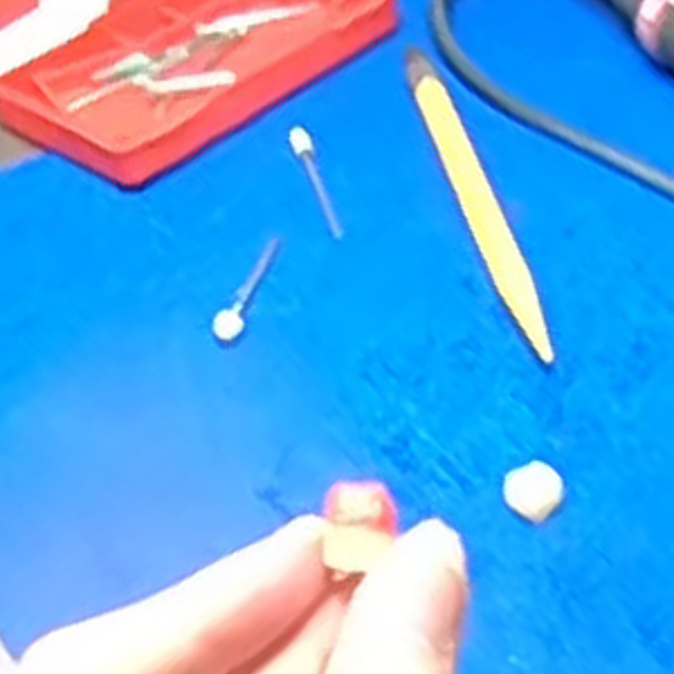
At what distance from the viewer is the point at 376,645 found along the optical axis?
23.4cm

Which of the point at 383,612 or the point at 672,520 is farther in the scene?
the point at 672,520

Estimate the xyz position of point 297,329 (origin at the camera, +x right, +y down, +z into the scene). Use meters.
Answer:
(-0.010, -0.002, 0.395)

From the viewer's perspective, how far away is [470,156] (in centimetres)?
44.0

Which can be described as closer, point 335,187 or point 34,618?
point 34,618

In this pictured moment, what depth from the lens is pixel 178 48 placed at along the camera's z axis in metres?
0.495

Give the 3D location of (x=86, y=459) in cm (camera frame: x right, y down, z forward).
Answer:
(-5.8, 2.8, 37.0)

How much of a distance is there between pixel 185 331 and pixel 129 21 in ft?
0.456

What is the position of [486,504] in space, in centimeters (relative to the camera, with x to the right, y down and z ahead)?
(3.3, 3.7, 35.1)

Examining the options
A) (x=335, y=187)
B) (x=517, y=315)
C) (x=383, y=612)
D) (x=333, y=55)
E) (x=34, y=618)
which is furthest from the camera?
(x=333, y=55)

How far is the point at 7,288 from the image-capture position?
0.416 m

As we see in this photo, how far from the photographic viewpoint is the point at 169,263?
1.380ft

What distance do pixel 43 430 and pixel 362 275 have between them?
0.090 metres

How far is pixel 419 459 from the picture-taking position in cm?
36.4

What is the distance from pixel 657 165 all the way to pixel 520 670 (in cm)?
17.2

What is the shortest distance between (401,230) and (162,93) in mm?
98

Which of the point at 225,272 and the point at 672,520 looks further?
the point at 225,272

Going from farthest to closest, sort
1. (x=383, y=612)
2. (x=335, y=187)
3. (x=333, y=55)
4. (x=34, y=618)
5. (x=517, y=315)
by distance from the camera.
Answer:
(x=333, y=55) → (x=335, y=187) → (x=517, y=315) → (x=34, y=618) → (x=383, y=612)

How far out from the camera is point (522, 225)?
0.418 m

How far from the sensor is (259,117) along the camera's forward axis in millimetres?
466

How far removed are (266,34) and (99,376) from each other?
151 mm

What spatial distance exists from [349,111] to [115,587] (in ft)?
0.574

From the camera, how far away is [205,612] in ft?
0.787
